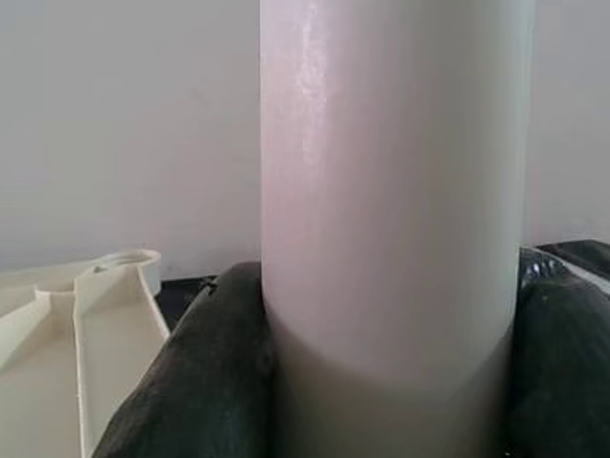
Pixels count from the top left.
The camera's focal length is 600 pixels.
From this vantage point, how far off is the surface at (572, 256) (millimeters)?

~690 mm.

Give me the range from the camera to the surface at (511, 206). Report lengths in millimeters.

~70 mm.

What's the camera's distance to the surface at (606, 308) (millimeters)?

~70 mm.

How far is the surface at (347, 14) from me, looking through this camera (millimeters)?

~64 mm.

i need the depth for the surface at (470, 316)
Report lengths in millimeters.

~67 mm.

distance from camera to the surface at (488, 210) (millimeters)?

~67 mm.

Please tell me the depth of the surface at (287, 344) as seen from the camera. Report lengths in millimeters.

~73 mm.

